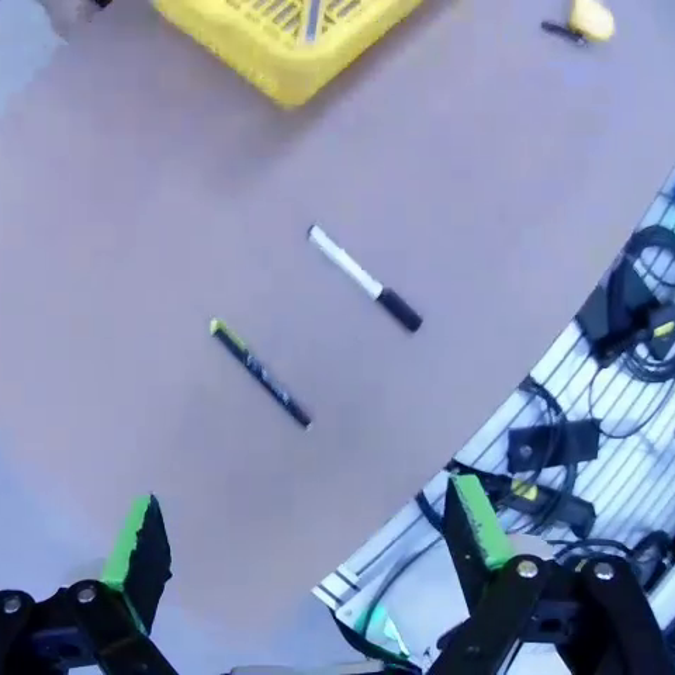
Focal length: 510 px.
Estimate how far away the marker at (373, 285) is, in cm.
47.5
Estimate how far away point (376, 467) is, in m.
0.476
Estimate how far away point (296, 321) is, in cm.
46.9
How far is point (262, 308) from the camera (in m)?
0.469
